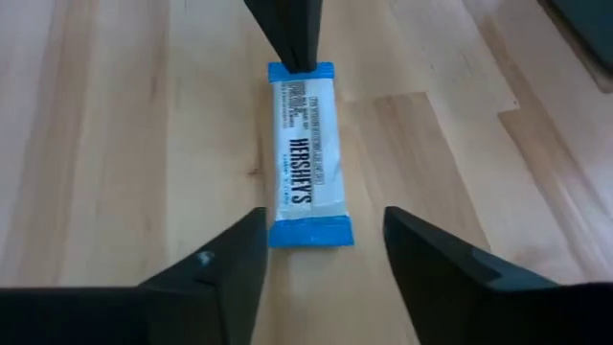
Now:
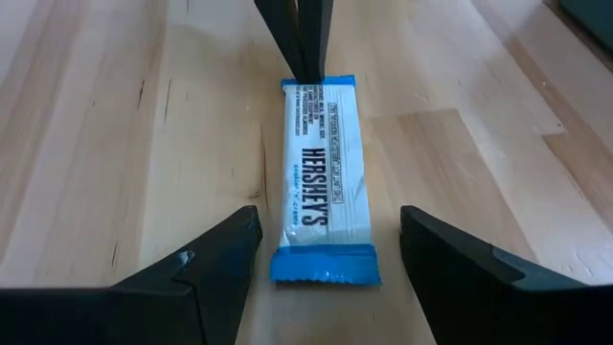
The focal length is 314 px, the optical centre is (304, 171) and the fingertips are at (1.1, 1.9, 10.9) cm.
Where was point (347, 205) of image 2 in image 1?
[327, 185]
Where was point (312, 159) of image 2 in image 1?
[298, 148]
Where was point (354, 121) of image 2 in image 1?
[333, 111]
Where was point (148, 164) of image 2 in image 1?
[169, 155]
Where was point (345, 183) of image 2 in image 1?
[325, 167]
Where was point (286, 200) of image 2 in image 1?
[279, 183]
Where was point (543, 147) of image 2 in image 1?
[497, 122]
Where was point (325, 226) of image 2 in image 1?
[309, 203]
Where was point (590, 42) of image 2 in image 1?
[555, 16]
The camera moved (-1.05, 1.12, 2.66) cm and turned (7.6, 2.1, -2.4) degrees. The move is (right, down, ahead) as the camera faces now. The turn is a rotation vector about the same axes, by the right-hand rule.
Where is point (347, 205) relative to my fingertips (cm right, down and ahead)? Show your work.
Same point in image 1: (327, 185)
Lens distortion: small
With the camera's turn undone = (327, 185) rotated by (-7.6, -2.1, 2.4) degrees = (314, 228)
Parallax in x = 314 - 347 = -33 px
Pixels from centre = 314 - 304 = 10 px
Depth = (focal length * move right - pixels from centre * move ahead) / parallax = (314 * (-1.05) - 10 * 2.66) / (-33) = (-329.7 - 26.6) / (-33) = -356.3 / (-33) = 10.8 cm
Right of the camera = (x - centre x) * depth / focal length = (347 - 304) * 10.8 / 314 = 1.5 cm
Down from the camera = (y - centre y) * depth / focal length = (205 - 171) * 10.8 / 314 = 1.2 cm
Offset = (right, down, depth) - fingertips = (1.5, 1.2, 10.8) - (1.1, 1.9, 10.9) = (0.4, -0.7, -0.1) cm
Between the fingers? yes
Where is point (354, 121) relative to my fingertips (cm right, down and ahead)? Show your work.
Same point in image 1: (333, 111)
Lens distortion: small
With the camera's turn undone = (333, 111) rotated by (-7.6, -2.1, 2.4) degrees = (323, 154)
Parallax in y = 154 - 121 = 33 px
Pixels from centre = 154 - 171 = -17 px
Depth = (focal length * move down - pixels from centre * move ahead) / parallax = (314 * 1.12 - (-17) * 2.66) / 33 = (351.68 - (-45.22)) / 33 = 396.9 / 33 = 12.0 cm
Right of the camera = (x - centre x) * depth / focal length = (354 - 304) * 12.0 / 314 = 1.9 cm
Down from the camera = (y - centre y) * depth / focal length = (121 - 171) * 12.0 / 314 = -1.9 cm
Offset = (right, down, depth) - fingertips = (1.9, -1.9, 12.0) - (1.1, 1.9, 10.9) = (0.8, -3.8, 1.1) cm
Between the fingers? no
